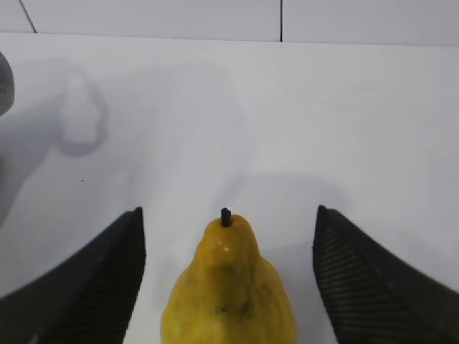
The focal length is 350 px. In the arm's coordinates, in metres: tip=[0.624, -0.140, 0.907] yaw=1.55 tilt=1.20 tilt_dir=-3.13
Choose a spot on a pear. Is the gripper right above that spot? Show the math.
Pear: pixel (229, 294)
Where the gripper would land: (233, 278)
Gap right in the picture ≈ -0.003 m
Gap up in the picture ≈ -0.004 m
Picture right, in the arm's axes = (cos(yaw), sin(yaw)) = (cos(1.55), sin(1.55)) = (0.021, 1.000)
Picture up, in the arm's axes = (-sin(yaw), cos(yaw)) = (-1.000, 0.021)
Move = gap right × picture right + gap up × picture up = -0.003 × (0.021, 1.000) + (-0.004) × (-1.000, 0.021) = (0.004, -0.003) m
Target = tip + move = (0.624, -0.140) + (0.004, -0.003) = (0.628, -0.143) m
Distance to move = √(0.004² + (-0.003)²) = 0.005 m
Lined up (within 0.02 m)? 0.005 < 0.02, so yes
